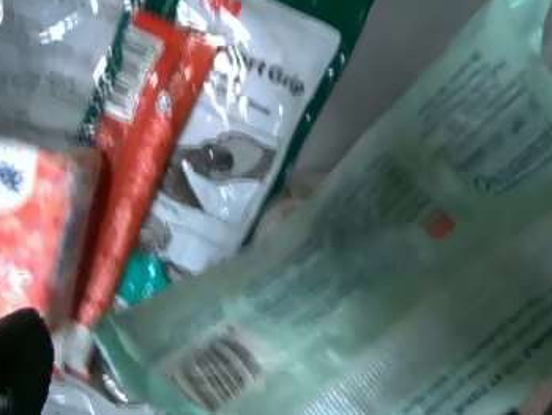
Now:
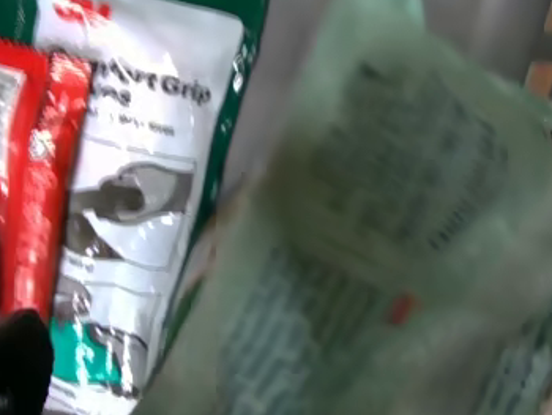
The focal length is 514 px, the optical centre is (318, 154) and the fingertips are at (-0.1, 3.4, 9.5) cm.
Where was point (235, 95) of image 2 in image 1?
[322, 94]
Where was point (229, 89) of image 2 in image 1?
[319, 88]
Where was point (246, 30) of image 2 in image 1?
[342, 43]
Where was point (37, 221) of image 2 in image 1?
[146, 164]
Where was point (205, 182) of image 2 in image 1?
[284, 160]
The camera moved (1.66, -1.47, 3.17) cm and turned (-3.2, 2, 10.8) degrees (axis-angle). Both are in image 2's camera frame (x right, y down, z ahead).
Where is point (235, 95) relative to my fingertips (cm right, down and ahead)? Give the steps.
In image 1: (322, 94)
Lens distortion: small
Corrected for the turn = (322, 94) rotated by (3.2, -2, -10.8) degrees = (290, 67)
Parallax in x = 290 - 235 = 55 px
Pixels from centre = 290 - 318 = -28 px
Depth = (focal length * move right - pixels from centre * move ahead) / parallax = (514 * 1.66 - (-28) * 3.17) / 55 = (853.24 - (-88.76)) / 55 = 942 / 55 = 17.1 cm
Right of the camera = (x - centre x) * depth / focal length = (235 - 318) * 17.1 / 514 = -2.8 cm
Down from the camera = (y - centre y) * depth / focal length = (95 - 154) * 17.1 / 514 = -2.0 cm
From the fingertips = (right, down, depth) - fingertips = (-2.8, -2.0, 17.1) - (-0.1, 3.4, 9.5) = (-2.7, -5.4, 7.6) cm
If I closed now, would that point be between the fingertips? no
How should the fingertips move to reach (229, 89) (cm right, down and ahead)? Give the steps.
In image 1: (319, 88)
Lens distortion: small
Corrected for the turn = (319, 88) rotated by (3.2, -2, -10.8) degrees = (286, 61)
Parallax in x = 286 - 229 = 57 px
Pixels from centre = 286 - 318 = -32 px
Depth = (focal length * move right - pixels from centre * move ahead) / parallax = (514 * 1.66 - (-32) * 3.17) / 57 = (853.24 - (-101.44)) / 57 = 954.68 / 57 = 16.7 cm
Right of the camera = (x - centre x) * depth / focal length = (229 - 318) * 16.7 / 514 = -2.9 cm
Down from the camera = (y - centre y) * depth / focal length = (89 - 154) * 16.7 / 514 = -2.1 cm
From the fingertips = (right, down, depth) - fingertips = (-2.9, -2.1, 16.7) - (-0.1, 3.4, 9.5) = (-2.8, -5.5, 7.2) cm
If I closed now, would that point be between the fingertips? no
